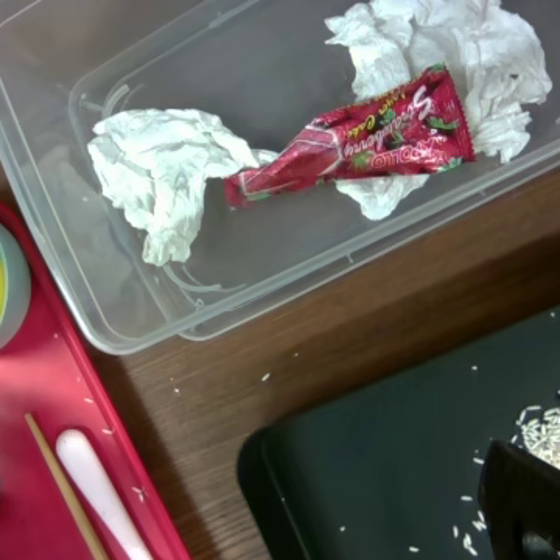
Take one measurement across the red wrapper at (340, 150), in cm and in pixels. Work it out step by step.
True span ≈ 13.3 cm
Edges: (226, 189), (462, 110)
Apparent span = √((462 − 226)² + (189 − 110)²) = 249 px
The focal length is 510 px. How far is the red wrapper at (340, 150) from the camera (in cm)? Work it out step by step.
Distance from the camera = focal length × true span ÷ apparent span = 510 × 13.3 ÷ 249 = 27.2 cm
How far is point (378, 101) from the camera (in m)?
0.27
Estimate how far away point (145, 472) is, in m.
0.31
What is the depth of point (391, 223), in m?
0.29
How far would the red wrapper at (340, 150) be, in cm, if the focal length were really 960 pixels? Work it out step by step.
Distance from the camera = focal length × true span ÷ apparent span = 960 × 13.3 ÷ 249 = 51.3 cm
